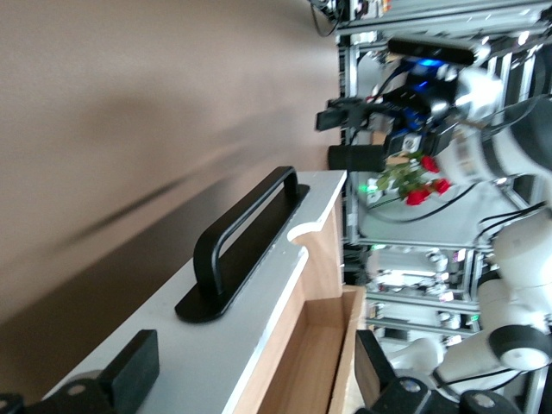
Pixel (147, 122) appears at a camera distance of 33.9 cm.
From where the picture was taken, pixel (310, 351) is about 40.9 cm away.
How much farther pixel (332, 340) is than pixel (88, 90) from the camera: 14.7 cm.
The segment joining pixel (35, 373) and pixel (88, 90) has a length of 22.1 cm.
Comparing how far pixel (454, 373) and pixel (290, 244) are from the camera, the nearer is pixel (290, 244).
The distance separating pixel (310, 351) and pixel (332, 340) is roughly 3.3 cm.
The vector from pixel (147, 122) to pixel (290, 244) has a length of 20.8 cm.
